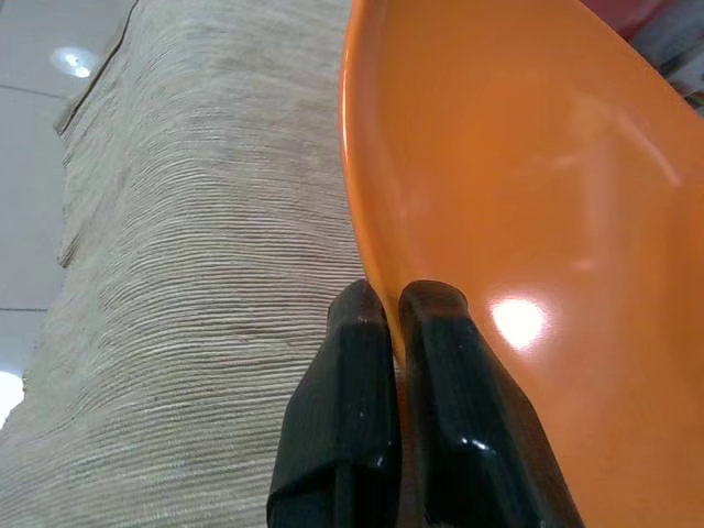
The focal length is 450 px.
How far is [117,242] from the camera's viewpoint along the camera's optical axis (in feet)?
0.45

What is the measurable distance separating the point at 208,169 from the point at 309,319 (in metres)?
0.06

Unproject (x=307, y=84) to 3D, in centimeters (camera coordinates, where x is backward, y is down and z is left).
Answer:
(-17.5, -7.2, 1.8)

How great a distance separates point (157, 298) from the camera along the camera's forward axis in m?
0.12

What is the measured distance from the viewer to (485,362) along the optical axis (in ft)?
0.23

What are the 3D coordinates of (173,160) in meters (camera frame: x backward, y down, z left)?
(-0.140, -0.034, 0.057)

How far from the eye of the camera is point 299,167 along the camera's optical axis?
0.487 ft

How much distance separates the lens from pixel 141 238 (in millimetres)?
129

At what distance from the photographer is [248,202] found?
5.27 inches

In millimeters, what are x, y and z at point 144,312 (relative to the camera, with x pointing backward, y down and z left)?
(-115, 12, 54)

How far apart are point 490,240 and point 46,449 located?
13.8cm

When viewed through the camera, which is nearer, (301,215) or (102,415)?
(102,415)

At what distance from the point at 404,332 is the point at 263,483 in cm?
4.8

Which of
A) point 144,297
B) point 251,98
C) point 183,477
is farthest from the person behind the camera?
point 251,98

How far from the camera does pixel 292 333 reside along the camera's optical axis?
4.63 inches

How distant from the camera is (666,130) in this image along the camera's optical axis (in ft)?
0.62

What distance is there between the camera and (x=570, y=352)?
129 mm

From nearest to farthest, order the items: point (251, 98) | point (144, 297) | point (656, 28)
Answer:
point (144, 297) → point (251, 98) → point (656, 28)

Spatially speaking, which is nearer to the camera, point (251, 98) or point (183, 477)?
point (183, 477)

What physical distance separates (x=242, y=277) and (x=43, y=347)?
124 millimetres

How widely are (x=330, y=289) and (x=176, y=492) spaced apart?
6.2 centimetres

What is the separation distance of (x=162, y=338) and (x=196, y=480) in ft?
0.11

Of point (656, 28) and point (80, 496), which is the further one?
point (656, 28)
